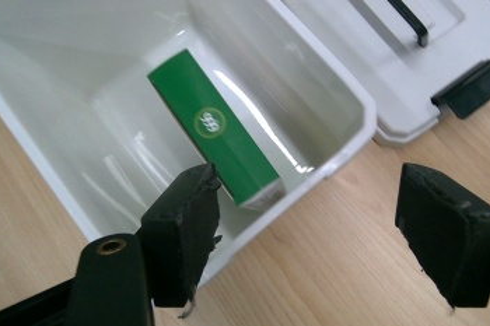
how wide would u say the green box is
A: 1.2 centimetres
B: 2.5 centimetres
B: 2.5 centimetres
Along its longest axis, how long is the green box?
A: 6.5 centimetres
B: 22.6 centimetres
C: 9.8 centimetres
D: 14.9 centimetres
C: 9.8 centimetres
